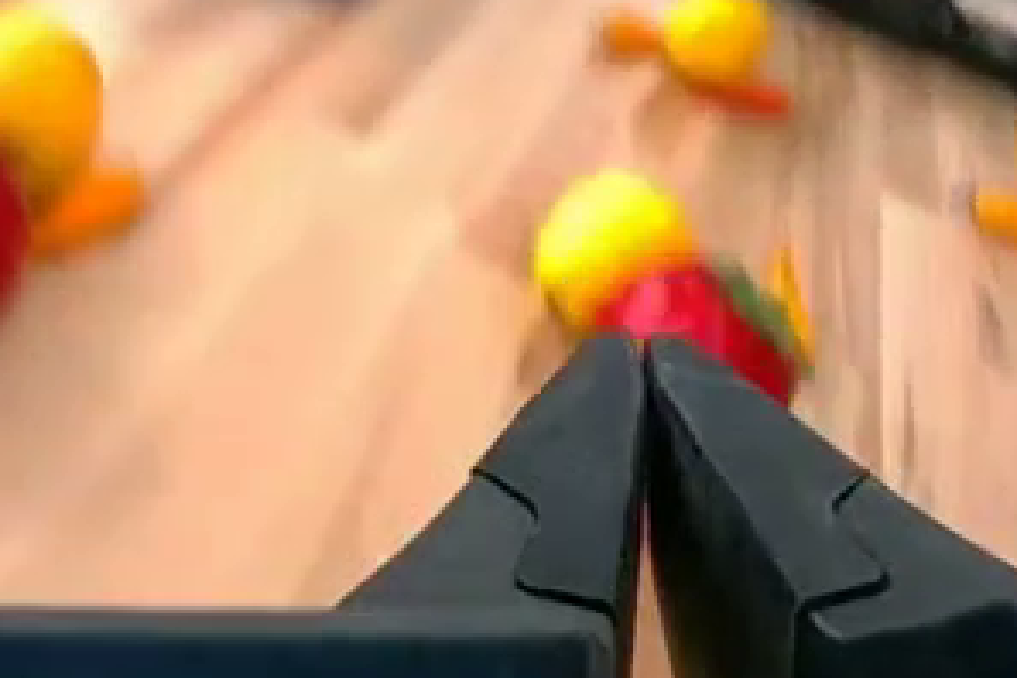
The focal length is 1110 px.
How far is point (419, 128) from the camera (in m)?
0.472
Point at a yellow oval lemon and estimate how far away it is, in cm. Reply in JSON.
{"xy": [720, 15], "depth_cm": 56.3}
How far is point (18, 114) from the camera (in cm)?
33.5
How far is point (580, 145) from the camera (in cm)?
50.1
